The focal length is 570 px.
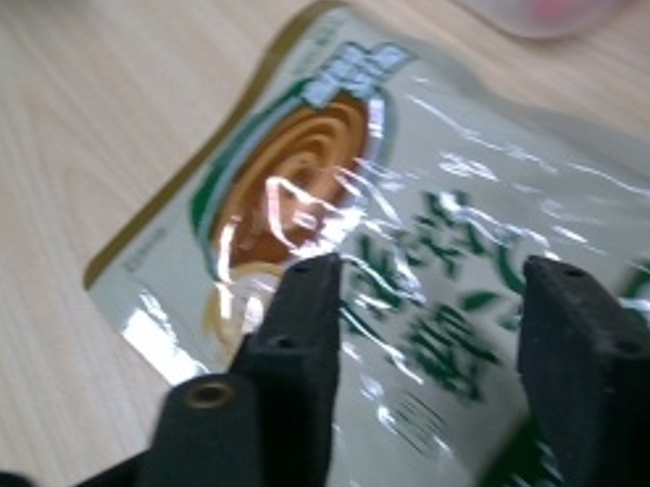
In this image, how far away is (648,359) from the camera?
0.214 feet

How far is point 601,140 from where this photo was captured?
0.149m

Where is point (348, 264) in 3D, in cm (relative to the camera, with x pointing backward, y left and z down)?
(-15.0, -0.7, 0.6)

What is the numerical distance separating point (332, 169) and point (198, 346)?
0.062m

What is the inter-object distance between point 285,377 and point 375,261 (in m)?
0.078

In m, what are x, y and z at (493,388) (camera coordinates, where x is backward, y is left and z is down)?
(-0.125, -0.038, 0.033)

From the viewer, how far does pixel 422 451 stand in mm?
130

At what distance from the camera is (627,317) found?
0.246 ft

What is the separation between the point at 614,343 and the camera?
68mm

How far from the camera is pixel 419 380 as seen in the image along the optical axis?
0.437 feet

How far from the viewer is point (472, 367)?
12.9 centimetres

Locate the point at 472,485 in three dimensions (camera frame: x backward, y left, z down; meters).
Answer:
(-0.121, -0.032, 0.053)

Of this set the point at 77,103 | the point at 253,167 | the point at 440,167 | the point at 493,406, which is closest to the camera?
the point at 493,406

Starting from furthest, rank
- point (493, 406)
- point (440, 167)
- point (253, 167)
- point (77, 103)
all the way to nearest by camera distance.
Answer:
point (77, 103) → point (253, 167) → point (440, 167) → point (493, 406)

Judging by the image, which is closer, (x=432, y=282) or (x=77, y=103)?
(x=432, y=282)

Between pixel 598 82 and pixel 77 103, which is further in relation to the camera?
pixel 77 103

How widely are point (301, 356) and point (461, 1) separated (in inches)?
5.82

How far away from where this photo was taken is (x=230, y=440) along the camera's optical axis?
61mm

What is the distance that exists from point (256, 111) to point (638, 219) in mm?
118

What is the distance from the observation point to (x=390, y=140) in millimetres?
158

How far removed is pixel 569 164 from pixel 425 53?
0.187 ft

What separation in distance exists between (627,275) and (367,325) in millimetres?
63
